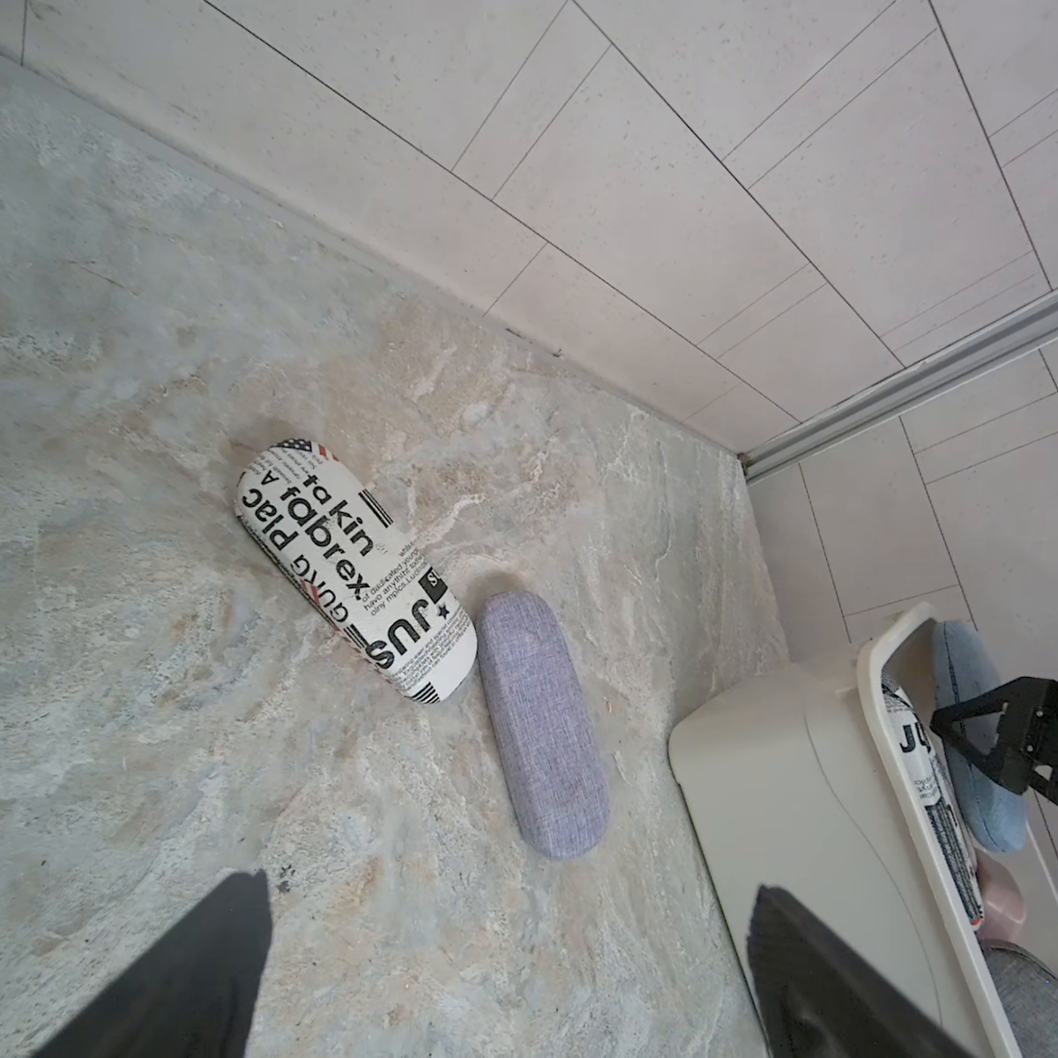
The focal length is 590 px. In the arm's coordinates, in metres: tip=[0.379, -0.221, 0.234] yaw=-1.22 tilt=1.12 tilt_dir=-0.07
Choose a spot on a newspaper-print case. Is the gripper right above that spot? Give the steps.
Newspaper-print case: at (356, 570)
Going straight down, the gripper lands at: (168, 895)
Gap right in the picture ≈ 0.045 m
Gap up in the picture ≈ 0.139 m
Picture right, in the arm's axes = (cos(yaw), sin(yaw)) = (cos(-1.22), sin(-1.22)) = (0.344, -0.939)
Picture up, in the arm's axes = (-sin(yaw), cos(yaw)) = (0.939, 0.344)
Move = gap right × picture right + gap up × picture up = 0.045 × (0.344, -0.939) + 0.139 × (0.939, 0.344) = (0.146, 0.006) m
Target = tip + move = (0.379, -0.221) + (0.146, 0.006) = (0.525, -0.215) m
Distance to move = √(0.146² + 0.006²) = 0.146 m
Lined up (within 0.02 m)? 0.146 ≥ 0.02, so no
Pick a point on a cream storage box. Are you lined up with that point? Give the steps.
Cream storage box: at (775, 778)
Going straight down, the gripper lands at: (168, 895)
Gap right in the picture ≈ 0.333 m
Gap up in the picture ≈ 0.064 m
Picture right, in the arm's axes = (cos(yaw), sin(yaw)) = (cos(-1.22), sin(-1.22)) = (0.344, -0.939)
Picture up, in the arm's axes = (-sin(yaw), cos(yaw)) = (0.939, 0.344)
Move = gap right × picture right + gap up × picture up = 0.333 × (0.344, -0.939) + 0.064 × (0.939, 0.344) = (0.175, -0.291) m
Target = tip + move = (0.379, -0.221) + (0.175, -0.291) = (0.554, -0.512) m
Distance to move = √(0.175² + (-0.291)²) = 0.340 m
Lined up (within 0.02 m)? 0.340 ≥ 0.02, so no
